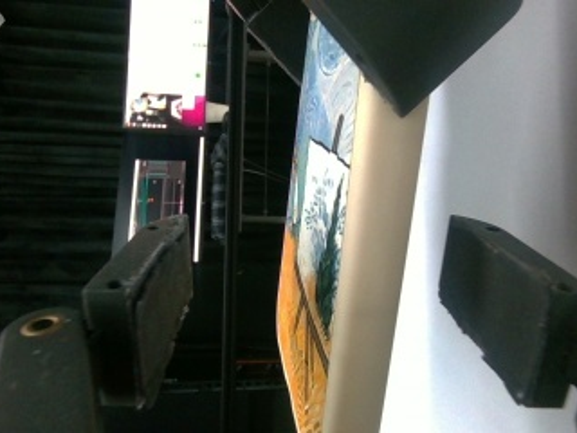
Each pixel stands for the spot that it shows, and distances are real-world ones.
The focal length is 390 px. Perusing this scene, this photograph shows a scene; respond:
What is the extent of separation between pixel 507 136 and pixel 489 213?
32 millimetres

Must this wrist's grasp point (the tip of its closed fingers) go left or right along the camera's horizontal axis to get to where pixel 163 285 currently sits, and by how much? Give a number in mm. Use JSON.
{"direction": "left", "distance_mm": 34}

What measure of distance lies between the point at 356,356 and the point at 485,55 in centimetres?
15.1

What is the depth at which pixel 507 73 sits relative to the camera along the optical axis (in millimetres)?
156

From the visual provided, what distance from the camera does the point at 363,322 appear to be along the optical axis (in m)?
0.077

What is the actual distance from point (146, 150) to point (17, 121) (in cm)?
100.0

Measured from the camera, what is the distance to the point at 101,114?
7.471 feet

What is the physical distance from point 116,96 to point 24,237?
966 millimetres

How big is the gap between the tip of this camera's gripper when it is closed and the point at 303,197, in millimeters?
14

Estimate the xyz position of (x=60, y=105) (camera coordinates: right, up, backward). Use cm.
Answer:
(-133.8, 65.0, -226.2)

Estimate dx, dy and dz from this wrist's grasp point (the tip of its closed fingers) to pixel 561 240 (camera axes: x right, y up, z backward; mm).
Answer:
(83, -1, -16)

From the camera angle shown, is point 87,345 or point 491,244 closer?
point 87,345

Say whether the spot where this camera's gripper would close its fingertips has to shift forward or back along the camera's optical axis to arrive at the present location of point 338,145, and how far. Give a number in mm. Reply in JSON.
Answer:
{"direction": "back", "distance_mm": 30}

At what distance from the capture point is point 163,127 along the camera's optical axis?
188.7 centimetres

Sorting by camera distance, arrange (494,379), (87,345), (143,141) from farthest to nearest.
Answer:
(143,141) > (494,379) > (87,345)

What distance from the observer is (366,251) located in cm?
7.3

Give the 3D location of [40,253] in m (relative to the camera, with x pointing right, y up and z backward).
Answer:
(-1.416, -0.211, -2.200)

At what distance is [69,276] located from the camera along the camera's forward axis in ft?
7.233

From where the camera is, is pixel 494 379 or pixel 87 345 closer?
pixel 87 345

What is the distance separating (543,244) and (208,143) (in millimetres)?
1859

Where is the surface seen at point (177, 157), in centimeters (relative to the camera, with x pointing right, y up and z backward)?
(-53.1, 28.0, -186.5)

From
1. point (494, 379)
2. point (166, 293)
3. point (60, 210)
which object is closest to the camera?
point (166, 293)

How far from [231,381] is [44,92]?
6.759 ft

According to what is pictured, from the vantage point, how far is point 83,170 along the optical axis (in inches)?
88.43

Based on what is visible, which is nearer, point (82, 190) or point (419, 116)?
point (419, 116)

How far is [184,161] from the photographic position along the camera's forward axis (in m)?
1.863

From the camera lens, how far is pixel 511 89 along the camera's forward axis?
0.154 metres
